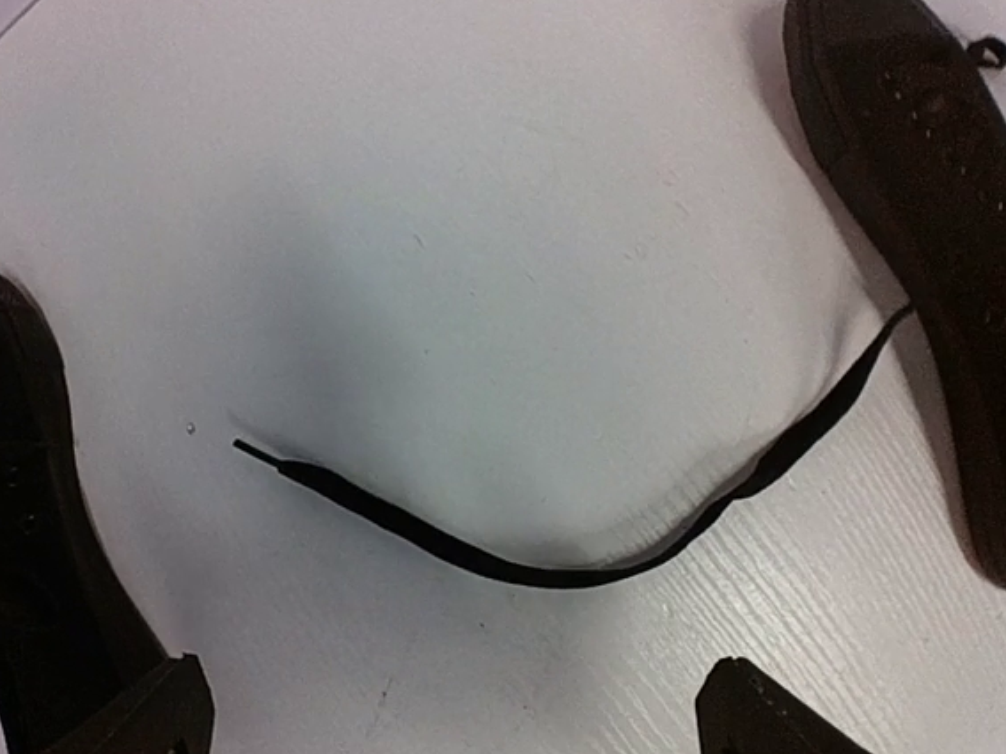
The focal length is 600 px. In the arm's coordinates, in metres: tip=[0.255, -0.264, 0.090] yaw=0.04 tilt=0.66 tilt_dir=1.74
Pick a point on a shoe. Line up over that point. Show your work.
Shoe: at (912, 144)
Spot straight below the gripper: (493, 613)
Error right in the picture ~ 0.142 m
Error up in the picture ~ 0.139 m
Picture right, in the arm's axes = (cos(yaw), sin(yaw)) = (cos(0.04), sin(0.04)) = (0.999, 0.040)
Picture up, in the arm's axes = (-sin(yaw), cos(yaw)) = (-0.040, 0.999)
Move = error right * picture right + error up * picture up = 0.142 * (0.999, 0.040) + 0.139 * (-0.040, 0.999) = (0.136, 0.145) m
Goal = tip + move = (0.255, -0.264) + (0.136, 0.145) = (0.391, -0.119) m
Distance to move = sqrt(0.136**2 + 0.145**2) = 0.199 m
Already lined up (within 0.02 m)? 0.199 >= 0.02, so no
